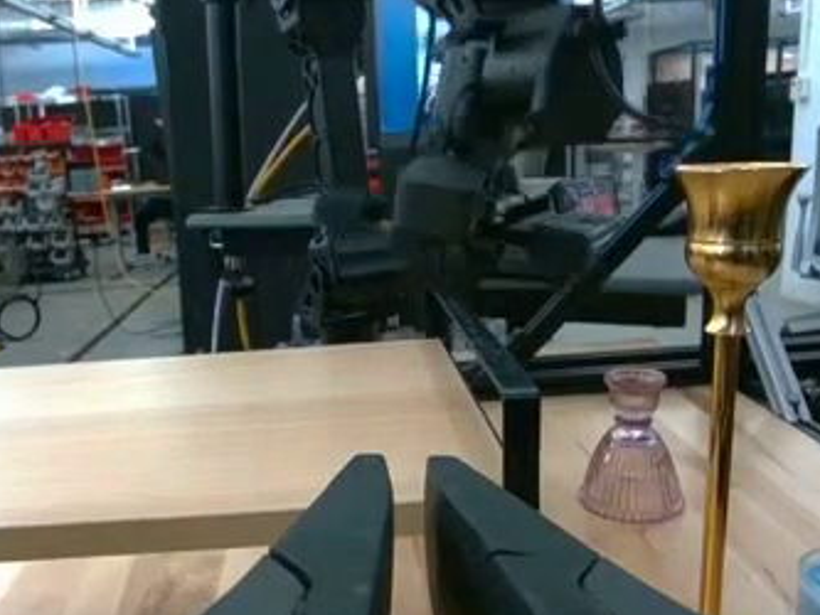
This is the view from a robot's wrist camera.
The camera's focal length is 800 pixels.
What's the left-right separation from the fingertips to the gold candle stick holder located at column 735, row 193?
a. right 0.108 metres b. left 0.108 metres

a

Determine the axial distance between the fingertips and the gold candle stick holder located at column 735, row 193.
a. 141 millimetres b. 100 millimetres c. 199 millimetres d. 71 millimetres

a

